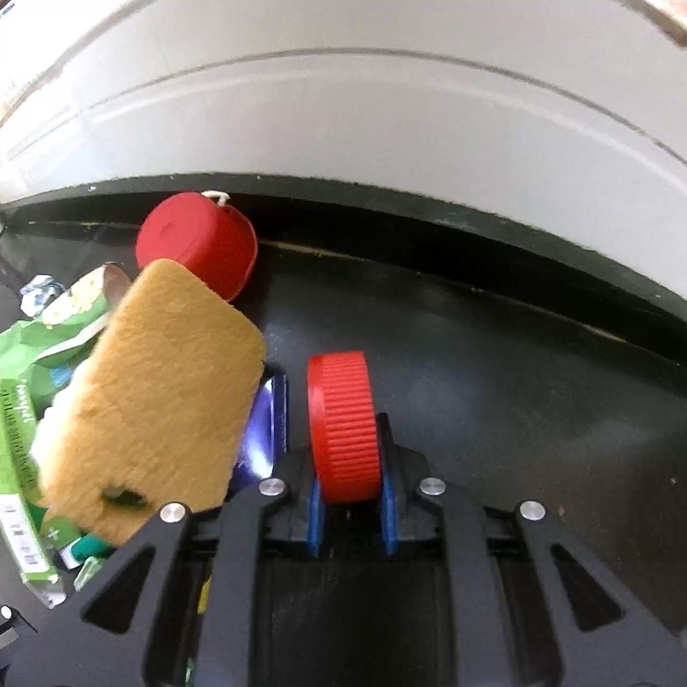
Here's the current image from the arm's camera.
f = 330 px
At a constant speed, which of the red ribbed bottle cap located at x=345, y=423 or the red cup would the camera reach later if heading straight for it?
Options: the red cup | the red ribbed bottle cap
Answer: the red cup
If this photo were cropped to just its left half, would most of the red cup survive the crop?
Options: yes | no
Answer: yes
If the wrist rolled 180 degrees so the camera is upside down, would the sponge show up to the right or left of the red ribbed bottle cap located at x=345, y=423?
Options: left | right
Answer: right
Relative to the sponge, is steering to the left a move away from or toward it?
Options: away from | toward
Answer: toward
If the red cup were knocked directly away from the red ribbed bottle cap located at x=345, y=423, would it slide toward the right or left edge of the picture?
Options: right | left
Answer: left
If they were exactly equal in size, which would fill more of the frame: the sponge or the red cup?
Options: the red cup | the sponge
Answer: the sponge
